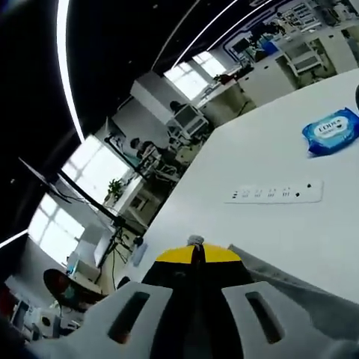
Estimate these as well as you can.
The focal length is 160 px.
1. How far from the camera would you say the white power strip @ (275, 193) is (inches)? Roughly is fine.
Looks like 13 in.
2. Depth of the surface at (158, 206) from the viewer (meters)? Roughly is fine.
About 3.06 m.
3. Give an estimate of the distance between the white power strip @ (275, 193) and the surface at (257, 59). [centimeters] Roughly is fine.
About 334 cm, straight-line.
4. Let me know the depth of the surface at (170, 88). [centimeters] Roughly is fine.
It's roughly 411 cm from the lens.
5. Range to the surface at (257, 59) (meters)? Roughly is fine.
Maybe 2.20 m.
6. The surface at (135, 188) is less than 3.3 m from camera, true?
yes
